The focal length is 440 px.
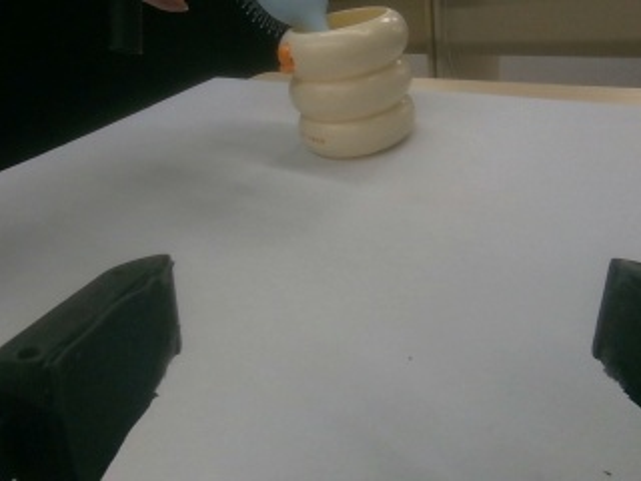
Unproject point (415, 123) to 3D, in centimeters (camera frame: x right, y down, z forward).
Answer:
(8.7, -10.7, 39.3)

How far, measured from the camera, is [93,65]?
58.4 centimetres

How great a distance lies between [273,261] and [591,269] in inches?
6.94

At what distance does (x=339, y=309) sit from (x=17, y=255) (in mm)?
269

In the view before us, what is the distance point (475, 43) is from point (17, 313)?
171.5 centimetres

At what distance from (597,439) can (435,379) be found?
0.061 meters

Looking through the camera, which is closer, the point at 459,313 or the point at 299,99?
the point at 459,313

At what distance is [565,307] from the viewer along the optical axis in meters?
0.196

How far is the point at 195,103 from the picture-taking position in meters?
0.573

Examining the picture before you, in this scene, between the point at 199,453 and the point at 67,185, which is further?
the point at 67,185

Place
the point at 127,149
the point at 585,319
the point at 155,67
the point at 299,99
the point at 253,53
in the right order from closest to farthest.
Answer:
the point at 585,319 → the point at 299,99 → the point at 127,149 → the point at 155,67 → the point at 253,53

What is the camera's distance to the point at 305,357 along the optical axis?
8.11 inches

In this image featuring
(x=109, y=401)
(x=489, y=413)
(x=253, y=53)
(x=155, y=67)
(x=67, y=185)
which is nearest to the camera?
(x=109, y=401)

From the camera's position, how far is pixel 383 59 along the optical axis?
31.7 cm

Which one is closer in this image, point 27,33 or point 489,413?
point 489,413

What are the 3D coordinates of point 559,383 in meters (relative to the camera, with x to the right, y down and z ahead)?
(0.095, 0.057, 0.167)

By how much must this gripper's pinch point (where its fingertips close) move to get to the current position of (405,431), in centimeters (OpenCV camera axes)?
(1.8, 6.7, 5.4)

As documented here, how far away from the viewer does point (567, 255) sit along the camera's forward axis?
222 mm

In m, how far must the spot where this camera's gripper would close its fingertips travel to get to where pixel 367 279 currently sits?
0.131

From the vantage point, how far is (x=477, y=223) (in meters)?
0.260

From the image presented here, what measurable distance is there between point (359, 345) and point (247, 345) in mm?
57

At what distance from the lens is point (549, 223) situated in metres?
0.246

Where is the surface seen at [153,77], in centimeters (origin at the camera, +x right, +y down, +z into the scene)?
(-24.1, -23.6, 64.1)

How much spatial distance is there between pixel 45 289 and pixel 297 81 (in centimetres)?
23.4

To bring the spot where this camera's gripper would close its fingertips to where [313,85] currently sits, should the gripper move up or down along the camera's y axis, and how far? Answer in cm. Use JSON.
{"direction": "up", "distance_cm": 12.5}

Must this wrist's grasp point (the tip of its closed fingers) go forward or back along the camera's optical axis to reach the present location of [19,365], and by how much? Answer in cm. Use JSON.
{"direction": "back", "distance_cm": 5.5}

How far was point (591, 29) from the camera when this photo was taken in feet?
4.446
